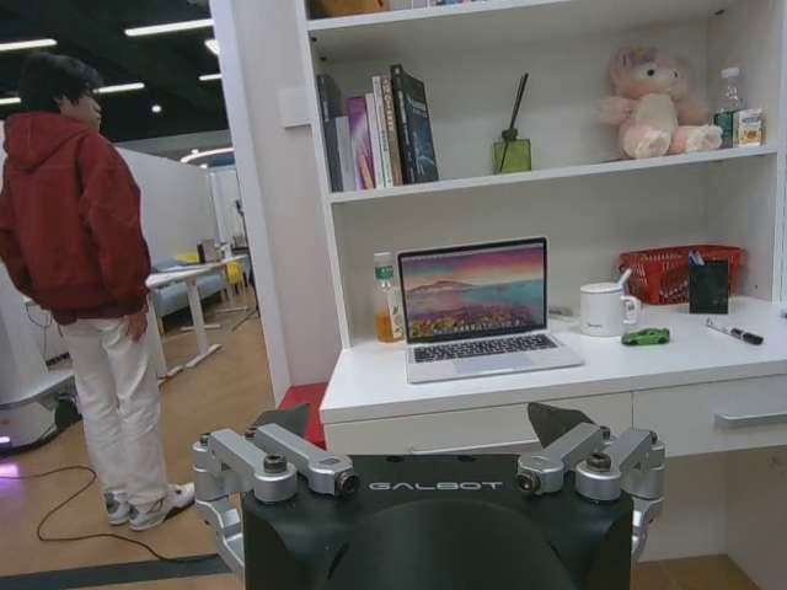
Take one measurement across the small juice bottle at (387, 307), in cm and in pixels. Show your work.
True span ≈ 20.2 cm
Opposite edges: (384, 253), (390, 342)
Apparent span = √((390 − 384)² + (342 − 253)²) = 89 px
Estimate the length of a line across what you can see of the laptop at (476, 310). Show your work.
True span ≈ 29.6 cm
Opposite edges: (405, 318), (546, 303)
Apparent span = √((546 − 405)² + (318 − 303)²) = 142 px
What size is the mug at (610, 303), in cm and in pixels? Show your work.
True span ≈ 10.6 cm
Opposite edges: (610, 283), (610, 336)
Apparent span = 336 − 283 = 53 px
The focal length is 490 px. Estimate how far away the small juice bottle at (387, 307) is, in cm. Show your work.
Distance from the camera = focal length × true span ÷ apparent span = 490 × 20.2 ÷ 89 = 111.2 cm
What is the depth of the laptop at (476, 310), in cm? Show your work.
Distance from the camera = focal length × true span ÷ apparent span = 490 × 29.6 ÷ 142 = 102.1 cm
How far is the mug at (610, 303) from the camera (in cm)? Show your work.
Distance from the camera = focal length × true span ÷ apparent span = 490 × 10.6 ÷ 53 = 98.0 cm
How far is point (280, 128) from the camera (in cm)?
125.2
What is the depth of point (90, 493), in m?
2.082
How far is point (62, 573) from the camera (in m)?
1.603
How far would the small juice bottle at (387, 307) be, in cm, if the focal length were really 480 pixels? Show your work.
Distance from the camera = focal length × true span ÷ apparent span = 480 × 20.2 ÷ 89 = 108.9 cm
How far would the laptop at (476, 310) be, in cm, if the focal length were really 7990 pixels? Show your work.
Distance from the camera = focal length × true span ÷ apparent span = 7990 × 29.6 ÷ 142 = 1665.5 cm
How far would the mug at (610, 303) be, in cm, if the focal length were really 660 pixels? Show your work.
Distance from the camera = focal length × true span ÷ apparent span = 660 × 10.6 ÷ 53 = 132.0 cm
